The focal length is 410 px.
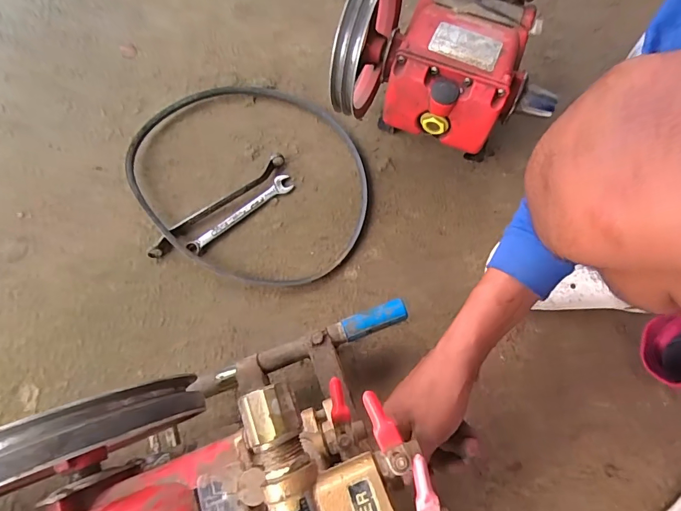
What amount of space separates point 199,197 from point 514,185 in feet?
1.560

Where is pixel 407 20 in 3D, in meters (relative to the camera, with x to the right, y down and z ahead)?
(0.120, -0.418, 0.702)

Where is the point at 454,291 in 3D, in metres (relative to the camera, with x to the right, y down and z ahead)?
(0.160, 0.050, 0.556)

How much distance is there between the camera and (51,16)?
2.422 feet

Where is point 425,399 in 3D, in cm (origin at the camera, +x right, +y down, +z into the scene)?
(7.9, 13.1, 36.8)

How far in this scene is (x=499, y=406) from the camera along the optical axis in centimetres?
51.5

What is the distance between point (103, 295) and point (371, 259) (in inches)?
14.65

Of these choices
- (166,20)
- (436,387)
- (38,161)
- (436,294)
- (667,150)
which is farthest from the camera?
(166,20)

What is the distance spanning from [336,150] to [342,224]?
125 millimetres

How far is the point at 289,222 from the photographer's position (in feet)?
1.980

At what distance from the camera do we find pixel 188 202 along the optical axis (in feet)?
2.017

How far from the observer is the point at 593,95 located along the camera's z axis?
16.6cm

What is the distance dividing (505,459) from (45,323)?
2.058ft

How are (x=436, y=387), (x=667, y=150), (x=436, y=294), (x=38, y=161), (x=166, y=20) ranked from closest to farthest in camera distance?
(x=667, y=150), (x=436, y=387), (x=436, y=294), (x=38, y=161), (x=166, y=20)

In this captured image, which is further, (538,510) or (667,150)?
(538,510)

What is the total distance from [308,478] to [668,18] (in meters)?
0.386

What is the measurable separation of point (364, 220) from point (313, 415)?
32.1 centimetres

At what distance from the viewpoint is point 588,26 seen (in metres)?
0.699

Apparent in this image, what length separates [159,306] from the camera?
22.57 inches

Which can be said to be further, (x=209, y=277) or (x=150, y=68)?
(x=150, y=68)

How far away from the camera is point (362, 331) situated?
0.475 m

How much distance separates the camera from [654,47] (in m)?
0.268
